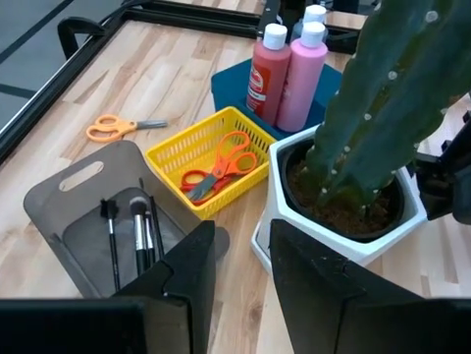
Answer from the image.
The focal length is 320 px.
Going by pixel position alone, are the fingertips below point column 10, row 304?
no

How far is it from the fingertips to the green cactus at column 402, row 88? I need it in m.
0.133

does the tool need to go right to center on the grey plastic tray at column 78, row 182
no

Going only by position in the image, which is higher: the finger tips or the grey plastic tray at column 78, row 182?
the grey plastic tray at column 78, row 182

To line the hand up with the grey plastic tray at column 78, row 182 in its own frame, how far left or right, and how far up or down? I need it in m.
left: 0.184 / down: 0.081

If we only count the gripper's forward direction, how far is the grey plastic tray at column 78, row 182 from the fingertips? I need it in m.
0.272

